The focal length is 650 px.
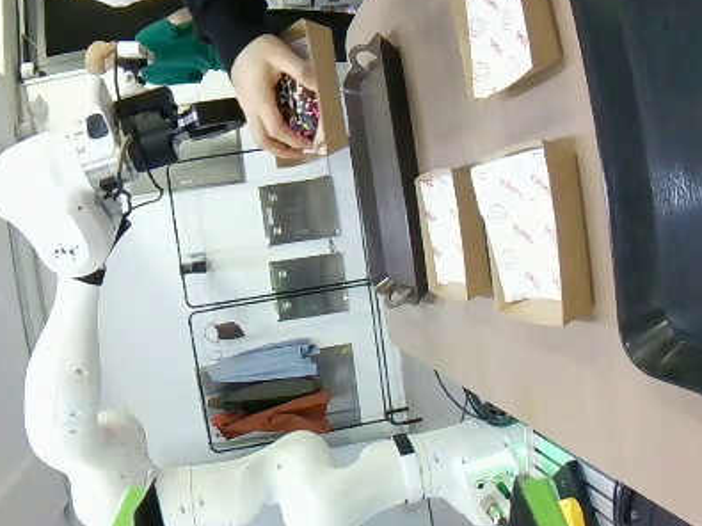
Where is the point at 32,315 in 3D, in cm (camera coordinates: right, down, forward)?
(-217.0, 33.0, 403.0)

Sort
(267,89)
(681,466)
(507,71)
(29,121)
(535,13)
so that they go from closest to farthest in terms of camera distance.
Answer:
(681,466)
(535,13)
(507,71)
(267,89)
(29,121)

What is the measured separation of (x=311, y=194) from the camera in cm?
439.8

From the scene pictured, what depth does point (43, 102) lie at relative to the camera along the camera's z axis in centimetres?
418.9

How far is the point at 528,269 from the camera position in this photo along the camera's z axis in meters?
0.533

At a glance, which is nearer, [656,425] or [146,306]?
[656,425]

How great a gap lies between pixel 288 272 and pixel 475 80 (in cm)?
383.7

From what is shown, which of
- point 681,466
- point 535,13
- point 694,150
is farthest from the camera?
point 535,13

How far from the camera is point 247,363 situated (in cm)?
433.3

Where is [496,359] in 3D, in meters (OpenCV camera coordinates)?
(0.159, 0.103, 0.682)

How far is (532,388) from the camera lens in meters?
0.596

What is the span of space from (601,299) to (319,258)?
3956 millimetres

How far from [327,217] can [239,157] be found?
740 millimetres

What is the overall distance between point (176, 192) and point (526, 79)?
13.188 feet

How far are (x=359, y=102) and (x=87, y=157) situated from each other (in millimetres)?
557

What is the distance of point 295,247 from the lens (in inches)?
172.61

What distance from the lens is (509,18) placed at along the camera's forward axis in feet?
1.601

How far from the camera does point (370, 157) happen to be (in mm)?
1094

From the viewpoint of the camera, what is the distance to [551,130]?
49.4 centimetres

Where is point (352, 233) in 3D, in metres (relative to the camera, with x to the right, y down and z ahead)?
(0.013, -0.202, 4.423)

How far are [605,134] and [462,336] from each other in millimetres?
434

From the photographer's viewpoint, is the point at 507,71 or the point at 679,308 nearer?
the point at 679,308

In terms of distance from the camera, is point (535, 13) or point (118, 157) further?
point (118, 157)
